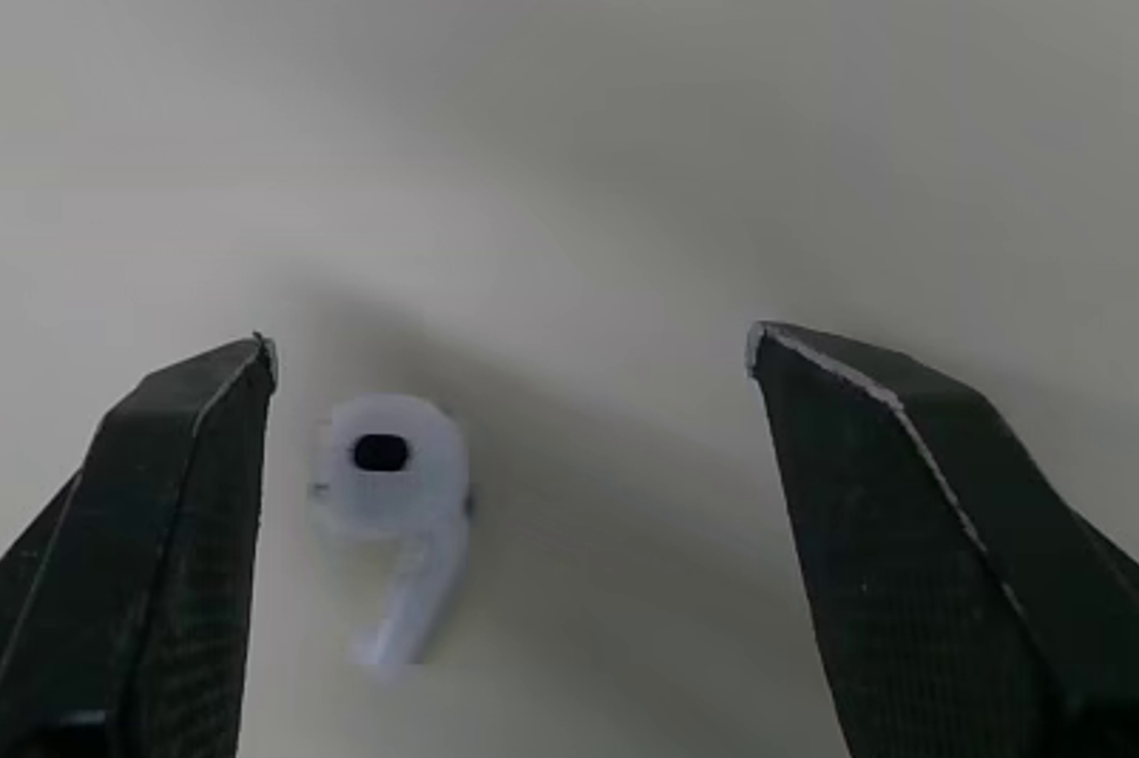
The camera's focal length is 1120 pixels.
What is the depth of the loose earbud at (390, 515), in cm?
11.6
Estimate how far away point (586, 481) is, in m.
0.115
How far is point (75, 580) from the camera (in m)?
0.065
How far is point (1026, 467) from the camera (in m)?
0.070
